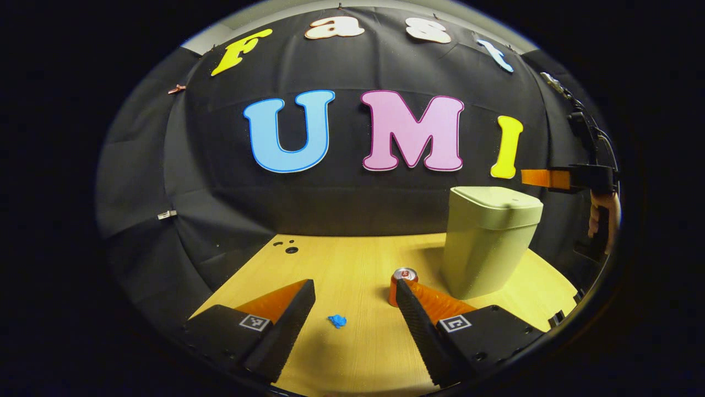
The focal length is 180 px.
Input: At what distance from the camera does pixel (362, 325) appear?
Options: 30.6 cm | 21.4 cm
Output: 30.6 cm
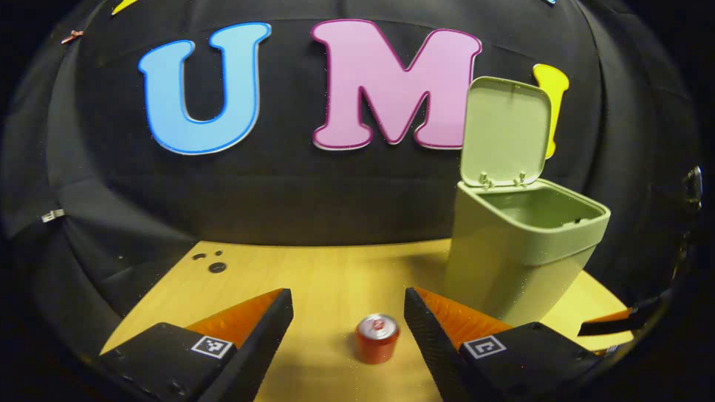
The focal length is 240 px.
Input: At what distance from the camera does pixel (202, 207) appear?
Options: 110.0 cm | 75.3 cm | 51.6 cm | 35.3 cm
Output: 51.6 cm
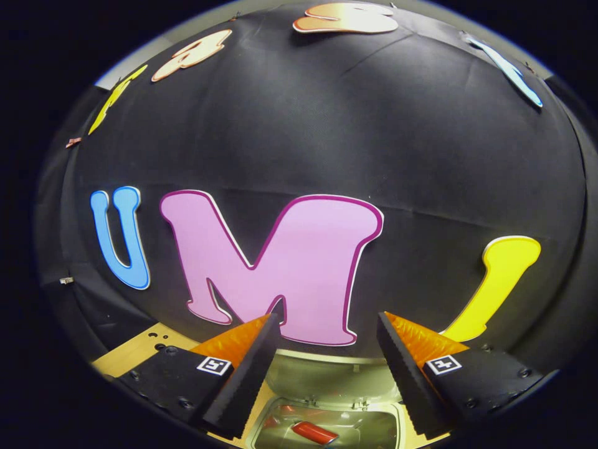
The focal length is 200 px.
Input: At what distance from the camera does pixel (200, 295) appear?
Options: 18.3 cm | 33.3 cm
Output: 33.3 cm
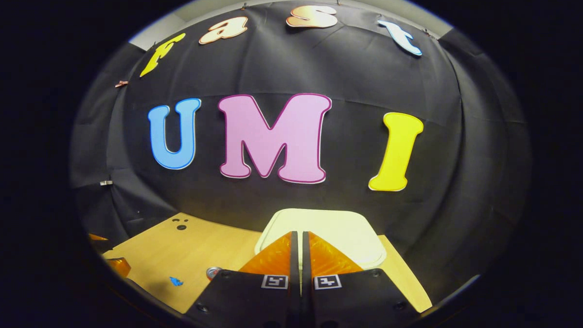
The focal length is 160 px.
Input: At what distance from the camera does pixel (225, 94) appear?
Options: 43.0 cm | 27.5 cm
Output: 43.0 cm
